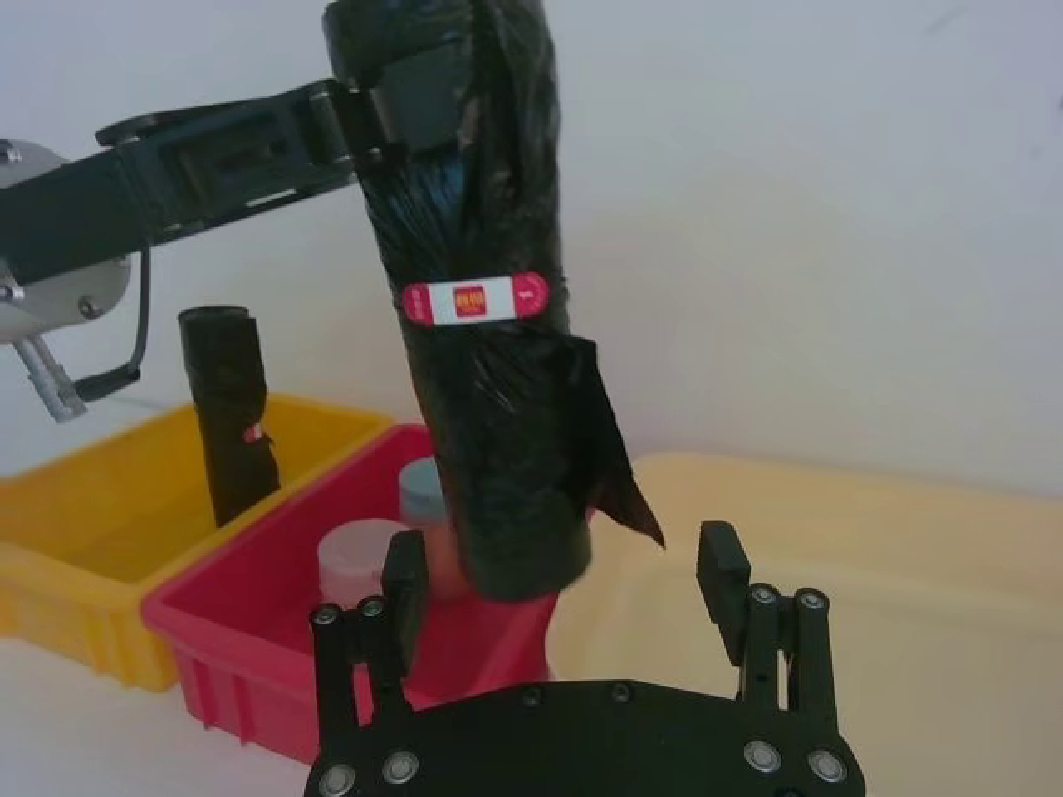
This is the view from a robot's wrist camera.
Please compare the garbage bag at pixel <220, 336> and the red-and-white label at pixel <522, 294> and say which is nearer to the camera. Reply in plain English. The nearer to the camera, of the garbage bag at pixel <220, 336> and the red-and-white label at pixel <522, 294>, is the red-and-white label.
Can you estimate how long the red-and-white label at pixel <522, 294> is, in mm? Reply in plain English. Based on the photo, the length of the red-and-white label at pixel <522, 294> is estimated at 36 mm.
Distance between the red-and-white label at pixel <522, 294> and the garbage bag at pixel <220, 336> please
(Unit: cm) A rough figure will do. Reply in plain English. Measured point to point, the red-and-white label at pixel <522, 294> and the garbage bag at pixel <220, 336> are 32 cm apart.
